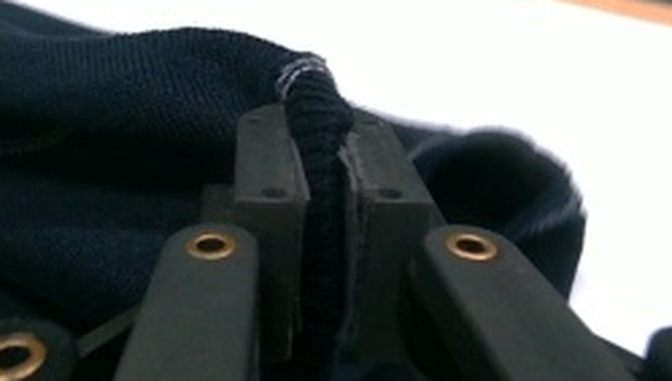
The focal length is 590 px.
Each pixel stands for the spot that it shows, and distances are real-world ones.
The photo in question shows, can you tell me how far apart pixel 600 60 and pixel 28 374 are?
14.48 inches

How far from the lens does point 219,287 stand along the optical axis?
0.066m

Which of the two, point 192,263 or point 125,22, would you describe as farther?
point 125,22

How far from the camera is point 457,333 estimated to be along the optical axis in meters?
0.067

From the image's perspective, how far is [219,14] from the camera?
36.1cm

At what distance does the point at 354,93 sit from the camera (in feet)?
1.014

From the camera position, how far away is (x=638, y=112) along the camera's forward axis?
32.2 centimetres

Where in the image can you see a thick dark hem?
[319,182]

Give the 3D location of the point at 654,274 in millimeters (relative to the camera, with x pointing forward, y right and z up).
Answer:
(241, 119, -31)

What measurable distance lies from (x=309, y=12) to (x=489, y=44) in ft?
0.374

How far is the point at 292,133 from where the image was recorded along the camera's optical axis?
10.6 centimetres

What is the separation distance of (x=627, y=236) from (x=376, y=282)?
20.0 cm

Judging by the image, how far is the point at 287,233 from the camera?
0.083m

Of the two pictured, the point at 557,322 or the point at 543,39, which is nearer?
the point at 557,322

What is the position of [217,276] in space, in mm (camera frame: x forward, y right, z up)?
(68, -14, -10)

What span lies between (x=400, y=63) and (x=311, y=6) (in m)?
0.084

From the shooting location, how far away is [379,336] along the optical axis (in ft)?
0.299

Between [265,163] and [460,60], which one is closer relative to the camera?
[265,163]
